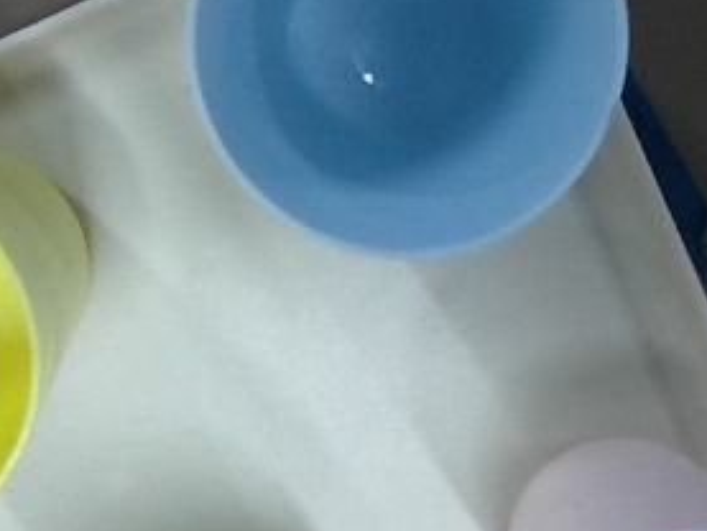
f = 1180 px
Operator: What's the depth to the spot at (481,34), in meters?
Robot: ~0.260 m
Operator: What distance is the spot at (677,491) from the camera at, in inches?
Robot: ~9.8 in
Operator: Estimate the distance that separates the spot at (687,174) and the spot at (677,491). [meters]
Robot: ~0.077 m
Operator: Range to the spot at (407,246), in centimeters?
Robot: ~19.6 cm
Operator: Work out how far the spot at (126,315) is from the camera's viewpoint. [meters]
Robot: ~0.285 m
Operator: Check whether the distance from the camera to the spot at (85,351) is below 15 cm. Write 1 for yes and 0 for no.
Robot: 0
